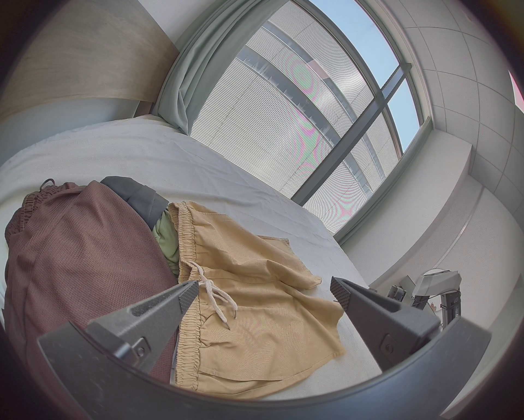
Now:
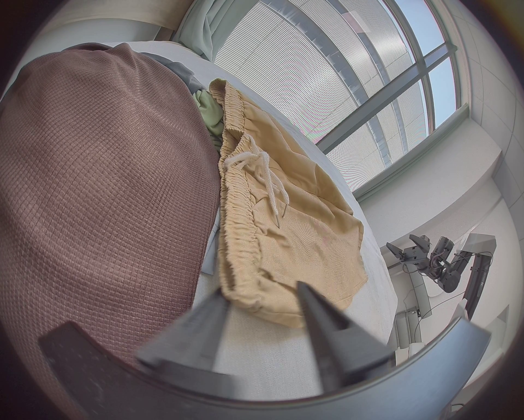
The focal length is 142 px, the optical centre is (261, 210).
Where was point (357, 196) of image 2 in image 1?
[344, 234]
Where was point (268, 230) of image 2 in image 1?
[211, 343]
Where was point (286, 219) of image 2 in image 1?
[238, 319]
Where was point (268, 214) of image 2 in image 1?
[218, 323]
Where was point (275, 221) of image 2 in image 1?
[225, 325]
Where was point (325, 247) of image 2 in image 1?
[280, 331]
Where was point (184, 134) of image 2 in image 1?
[149, 278]
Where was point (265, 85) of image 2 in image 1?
[240, 152]
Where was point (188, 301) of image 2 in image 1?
[165, 383]
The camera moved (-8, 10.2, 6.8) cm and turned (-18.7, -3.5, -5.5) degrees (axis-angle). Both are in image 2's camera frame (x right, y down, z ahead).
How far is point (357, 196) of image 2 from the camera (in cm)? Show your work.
Same point in image 1: (344, 234)
Lens distortion: too large to triangulate
Depth by eye ≈ 176.3 cm
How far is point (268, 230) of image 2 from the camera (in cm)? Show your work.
Same point in image 1: (211, 343)
Lens distortion: too large to triangulate
Depth by eye ≈ 13.8 cm
